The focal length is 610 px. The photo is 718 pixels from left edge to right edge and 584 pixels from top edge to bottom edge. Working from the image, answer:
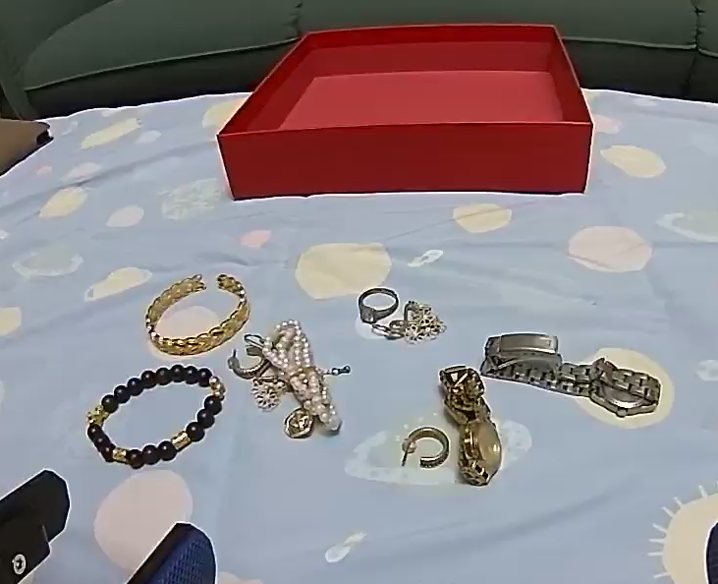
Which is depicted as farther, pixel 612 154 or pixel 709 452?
pixel 612 154

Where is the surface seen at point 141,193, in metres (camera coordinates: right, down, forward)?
(-0.171, -0.078, 0.448)

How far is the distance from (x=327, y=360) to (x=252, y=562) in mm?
104

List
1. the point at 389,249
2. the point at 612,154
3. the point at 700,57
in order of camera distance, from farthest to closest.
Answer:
the point at 700,57, the point at 612,154, the point at 389,249

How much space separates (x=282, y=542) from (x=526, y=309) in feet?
0.523

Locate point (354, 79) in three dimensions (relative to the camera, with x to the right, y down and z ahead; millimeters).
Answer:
(-9, -206, 564)

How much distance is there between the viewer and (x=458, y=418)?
0.775 feet

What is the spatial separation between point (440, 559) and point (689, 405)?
126 millimetres

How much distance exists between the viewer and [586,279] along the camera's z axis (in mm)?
298

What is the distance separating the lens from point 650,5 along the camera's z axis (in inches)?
34.00

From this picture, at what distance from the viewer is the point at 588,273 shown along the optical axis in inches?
11.90

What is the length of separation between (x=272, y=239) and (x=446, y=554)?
226 mm

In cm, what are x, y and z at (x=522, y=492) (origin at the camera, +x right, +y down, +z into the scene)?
(6.0, 7.4, 21.1)

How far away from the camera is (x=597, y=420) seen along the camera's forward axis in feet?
0.756

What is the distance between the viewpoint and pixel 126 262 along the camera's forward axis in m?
0.377

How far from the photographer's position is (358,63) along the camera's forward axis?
566mm

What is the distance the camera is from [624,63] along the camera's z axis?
2.977 feet

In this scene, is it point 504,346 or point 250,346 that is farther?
point 250,346

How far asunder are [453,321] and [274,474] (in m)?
0.112

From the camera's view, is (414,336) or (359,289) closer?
(414,336)

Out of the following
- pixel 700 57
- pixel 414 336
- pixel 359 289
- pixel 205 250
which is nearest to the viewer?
pixel 414 336

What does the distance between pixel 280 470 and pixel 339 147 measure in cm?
21.2

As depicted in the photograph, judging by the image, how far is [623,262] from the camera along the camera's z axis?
30.6 centimetres
